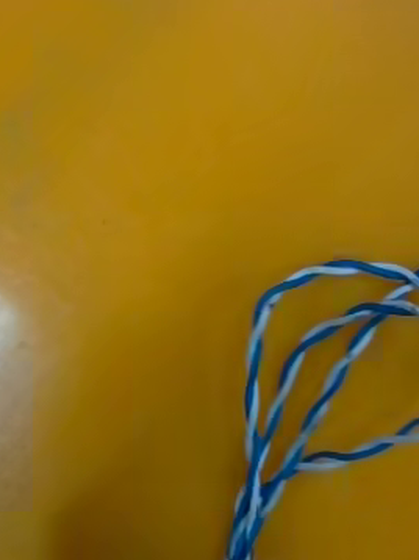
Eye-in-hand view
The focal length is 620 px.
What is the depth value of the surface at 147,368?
roughly 10.1 cm
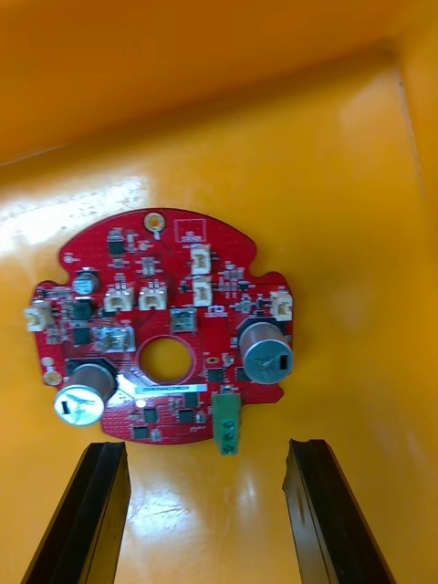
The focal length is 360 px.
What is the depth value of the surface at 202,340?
roughly 12.6 cm
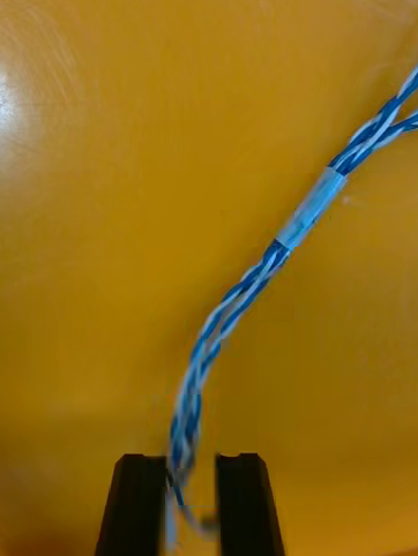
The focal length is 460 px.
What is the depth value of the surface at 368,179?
roughly 10.3 cm
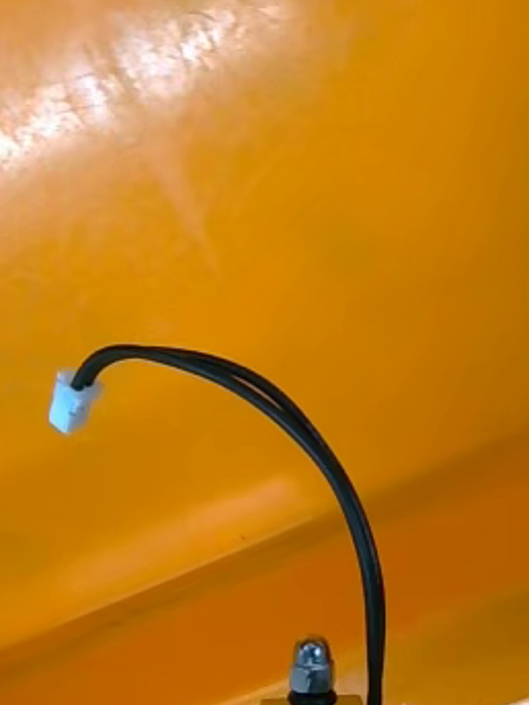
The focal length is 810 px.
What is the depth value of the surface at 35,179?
roughly 22.3 cm
